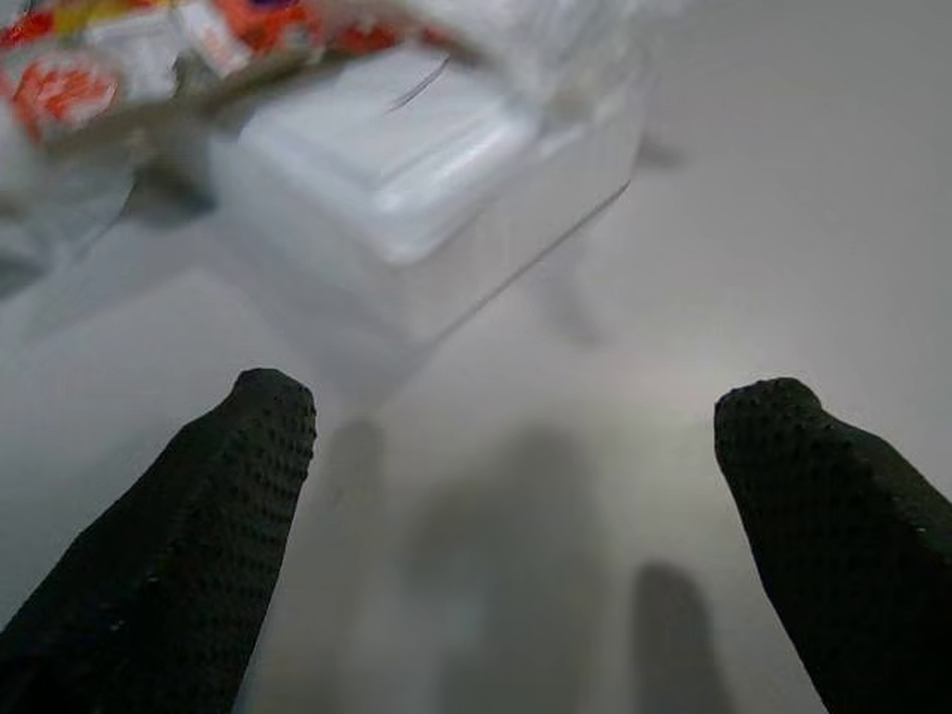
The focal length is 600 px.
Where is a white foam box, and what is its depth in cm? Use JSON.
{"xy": [408, 185], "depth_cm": 14.8}
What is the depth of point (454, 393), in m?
0.139
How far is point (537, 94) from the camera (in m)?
0.168
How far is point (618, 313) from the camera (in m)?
0.152
